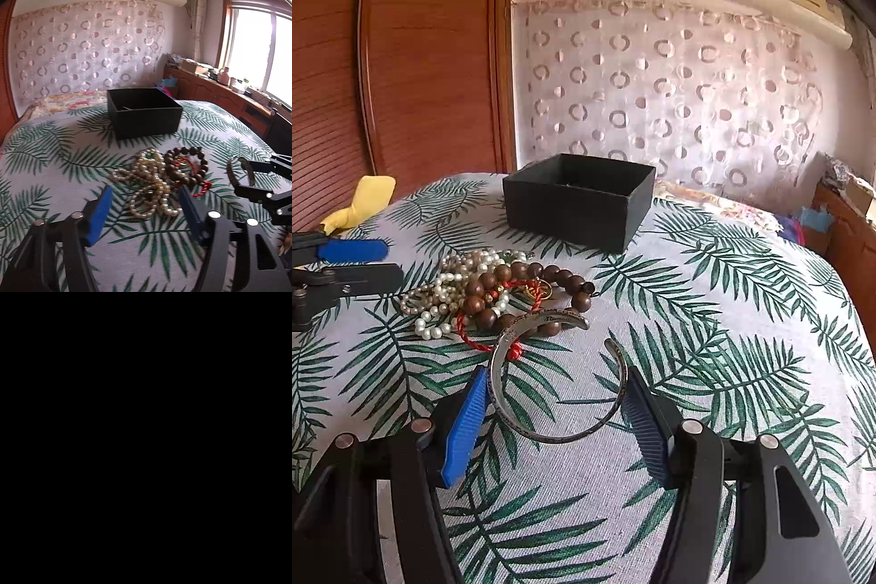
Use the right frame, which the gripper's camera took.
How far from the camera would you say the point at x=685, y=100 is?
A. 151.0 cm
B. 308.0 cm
A

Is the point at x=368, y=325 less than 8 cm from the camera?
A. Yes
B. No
B

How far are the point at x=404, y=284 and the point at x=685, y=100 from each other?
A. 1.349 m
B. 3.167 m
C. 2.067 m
C

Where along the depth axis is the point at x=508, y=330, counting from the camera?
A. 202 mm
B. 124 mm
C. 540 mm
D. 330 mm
B

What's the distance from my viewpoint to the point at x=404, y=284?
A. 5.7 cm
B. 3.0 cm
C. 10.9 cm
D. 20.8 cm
D

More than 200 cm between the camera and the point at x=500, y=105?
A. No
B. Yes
A

